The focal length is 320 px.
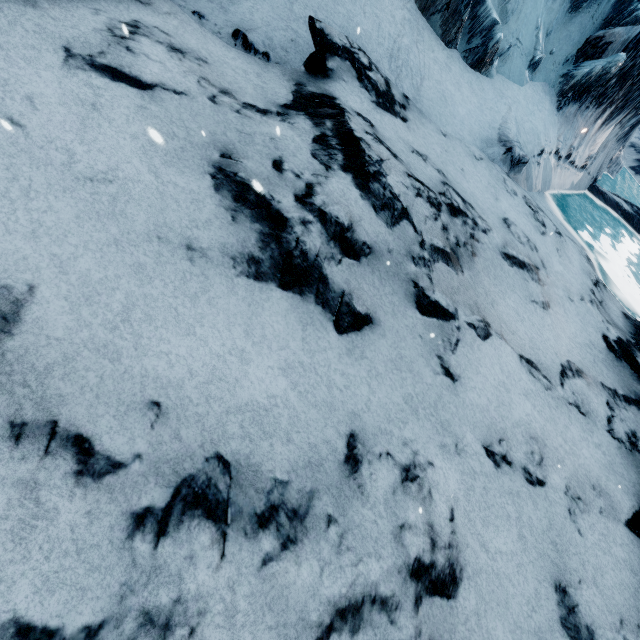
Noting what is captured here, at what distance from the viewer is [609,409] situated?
5699mm

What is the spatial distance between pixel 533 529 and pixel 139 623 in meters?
4.12

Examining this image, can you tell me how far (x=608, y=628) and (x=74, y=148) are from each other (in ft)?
25.3

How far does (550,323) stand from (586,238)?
31.9 ft

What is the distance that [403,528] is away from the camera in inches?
118

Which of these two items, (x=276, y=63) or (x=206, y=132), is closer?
(x=206, y=132)

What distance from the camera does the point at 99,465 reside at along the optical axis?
220 cm

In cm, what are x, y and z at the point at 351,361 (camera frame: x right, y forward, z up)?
(37, 374, -48)

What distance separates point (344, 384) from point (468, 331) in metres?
2.40

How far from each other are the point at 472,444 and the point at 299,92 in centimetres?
629

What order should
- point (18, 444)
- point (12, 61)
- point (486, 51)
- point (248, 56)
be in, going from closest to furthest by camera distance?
point (18, 444)
point (12, 61)
point (248, 56)
point (486, 51)

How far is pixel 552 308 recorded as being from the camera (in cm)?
690

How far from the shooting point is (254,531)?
7.94ft

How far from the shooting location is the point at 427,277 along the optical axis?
15.8ft

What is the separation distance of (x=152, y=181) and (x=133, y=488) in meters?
3.08

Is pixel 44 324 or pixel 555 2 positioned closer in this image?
pixel 44 324

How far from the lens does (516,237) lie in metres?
7.45

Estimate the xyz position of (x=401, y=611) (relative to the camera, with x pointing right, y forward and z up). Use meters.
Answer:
(0.68, 2.68, -2.44)

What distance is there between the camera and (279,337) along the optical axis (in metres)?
3.48

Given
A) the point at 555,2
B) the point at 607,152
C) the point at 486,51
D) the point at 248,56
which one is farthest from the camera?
the point at 607,152

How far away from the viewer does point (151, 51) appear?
4387 millimetres

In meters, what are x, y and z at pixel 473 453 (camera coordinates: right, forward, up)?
(1.86, 3.88, -1.62)

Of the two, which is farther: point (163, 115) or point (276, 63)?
point (276, 63)
